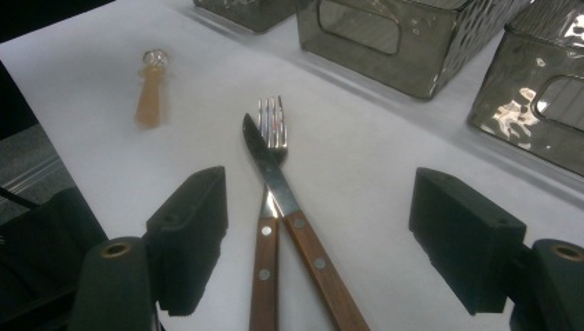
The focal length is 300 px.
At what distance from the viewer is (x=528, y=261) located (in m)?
0.063

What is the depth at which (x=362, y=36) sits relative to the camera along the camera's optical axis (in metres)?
0.249

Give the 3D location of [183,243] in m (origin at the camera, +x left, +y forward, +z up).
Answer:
(0.024, 0.068, -0.018)

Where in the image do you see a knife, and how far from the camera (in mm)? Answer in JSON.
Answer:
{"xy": [266, 162], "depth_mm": 218}

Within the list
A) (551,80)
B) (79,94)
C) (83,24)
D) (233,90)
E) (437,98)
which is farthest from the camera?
(83,24)

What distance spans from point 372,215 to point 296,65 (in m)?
0.180

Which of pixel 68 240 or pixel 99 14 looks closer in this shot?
pixel 68 240

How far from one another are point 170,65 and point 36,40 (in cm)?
22.4

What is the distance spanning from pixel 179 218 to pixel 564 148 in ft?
0.752

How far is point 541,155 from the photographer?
19.8cm

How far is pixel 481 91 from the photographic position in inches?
8.10

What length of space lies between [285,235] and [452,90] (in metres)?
0.191

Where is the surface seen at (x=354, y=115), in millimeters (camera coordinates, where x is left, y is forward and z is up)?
(-53, 250, 42)

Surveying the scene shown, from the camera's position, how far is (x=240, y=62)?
31.7 centimetres

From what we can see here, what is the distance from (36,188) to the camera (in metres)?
1.103

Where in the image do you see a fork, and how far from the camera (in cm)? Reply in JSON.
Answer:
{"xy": [272, 115], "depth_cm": 25.9}

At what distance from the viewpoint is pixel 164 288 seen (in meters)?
0.070

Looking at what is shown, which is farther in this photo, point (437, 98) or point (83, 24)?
point (83, 24)

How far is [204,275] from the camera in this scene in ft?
0.266
